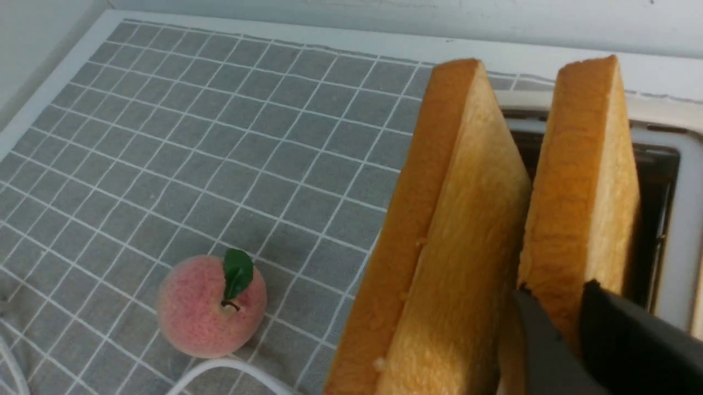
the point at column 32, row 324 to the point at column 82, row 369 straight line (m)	0.10
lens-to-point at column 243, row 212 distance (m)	0.48
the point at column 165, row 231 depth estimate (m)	0.50
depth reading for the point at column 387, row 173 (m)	0.44
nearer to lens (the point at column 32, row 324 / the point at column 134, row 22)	point at column 32, row 324
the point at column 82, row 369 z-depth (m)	0.45
